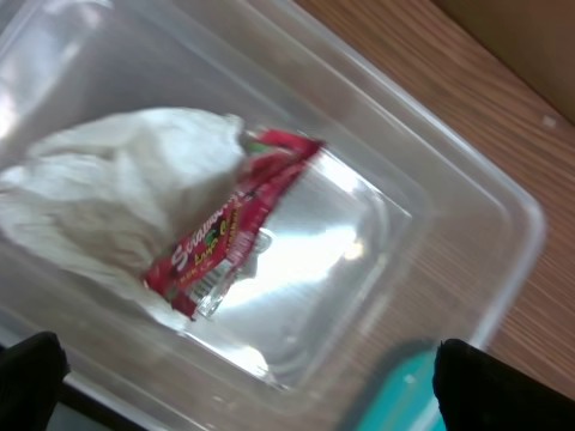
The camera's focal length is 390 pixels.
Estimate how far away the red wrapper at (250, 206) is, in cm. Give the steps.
Actual span ≈ 12.8 cm
Endpoints: (170, 303), (307, 138)
Apparent span = √((307 − 170)² + (303 − 138)²) = 214 px
Distance from the camera = focal length × actual span / apparent span = 390 × 12.8 / 214 = 23.3 cm
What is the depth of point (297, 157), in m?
0.22
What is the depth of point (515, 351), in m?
0.30
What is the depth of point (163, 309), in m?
0.25
